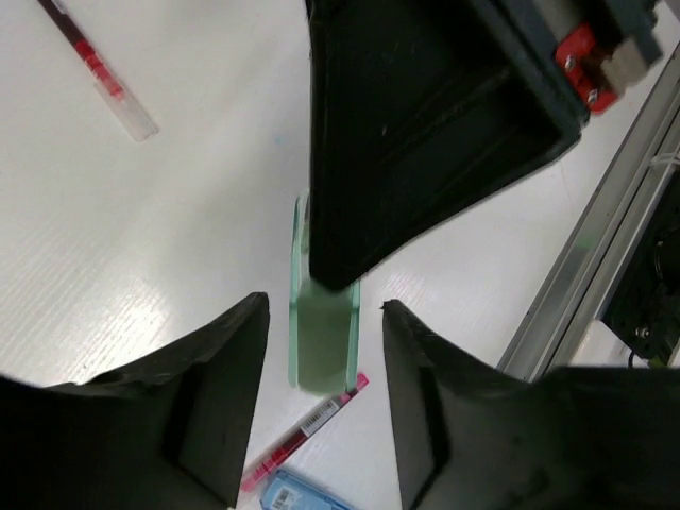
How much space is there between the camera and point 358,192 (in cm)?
11.3

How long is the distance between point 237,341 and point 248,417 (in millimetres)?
29

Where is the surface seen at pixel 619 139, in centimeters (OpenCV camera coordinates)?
(28.2, -12.0, 41.6)

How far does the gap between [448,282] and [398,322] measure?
236 mm

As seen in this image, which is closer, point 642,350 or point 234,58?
point 234,58

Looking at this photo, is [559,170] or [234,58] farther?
[559,170]

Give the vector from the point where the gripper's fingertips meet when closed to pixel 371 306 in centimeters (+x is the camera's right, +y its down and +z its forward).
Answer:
(3.0, 1.9, 16.6)

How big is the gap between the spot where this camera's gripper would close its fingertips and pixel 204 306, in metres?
0.151

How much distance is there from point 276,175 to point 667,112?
17.64 inches

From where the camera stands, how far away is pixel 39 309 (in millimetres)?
243

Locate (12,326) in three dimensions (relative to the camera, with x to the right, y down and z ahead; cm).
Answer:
(-19.0, 3.9, 23.9)

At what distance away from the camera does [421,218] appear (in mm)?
117

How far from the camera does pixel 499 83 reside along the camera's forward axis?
0.306 feet

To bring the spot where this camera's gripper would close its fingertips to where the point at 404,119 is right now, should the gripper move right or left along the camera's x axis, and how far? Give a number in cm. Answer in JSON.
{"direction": "right", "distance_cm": 2.2}

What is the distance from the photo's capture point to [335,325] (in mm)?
143

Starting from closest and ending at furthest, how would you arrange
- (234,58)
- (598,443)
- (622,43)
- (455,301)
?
(598,443) → (622,43) → (234,58) → (455,301)

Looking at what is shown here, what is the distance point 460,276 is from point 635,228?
213 millimetres

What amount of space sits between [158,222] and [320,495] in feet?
0.704

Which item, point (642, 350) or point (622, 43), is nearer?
point (622, 43)

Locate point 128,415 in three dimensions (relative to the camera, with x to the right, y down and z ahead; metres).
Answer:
(-0.028, 0.021, 0.055)

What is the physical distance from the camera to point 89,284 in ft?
0.829

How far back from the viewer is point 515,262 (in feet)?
1.195

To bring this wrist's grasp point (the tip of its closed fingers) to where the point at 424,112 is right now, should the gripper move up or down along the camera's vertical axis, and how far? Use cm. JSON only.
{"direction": "up", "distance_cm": 5.2}

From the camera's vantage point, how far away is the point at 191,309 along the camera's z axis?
27.2 centimetres

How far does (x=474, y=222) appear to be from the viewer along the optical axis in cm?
35.1

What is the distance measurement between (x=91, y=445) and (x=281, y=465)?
0.263 meters

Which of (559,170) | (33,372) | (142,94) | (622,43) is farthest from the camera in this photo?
(559,170)
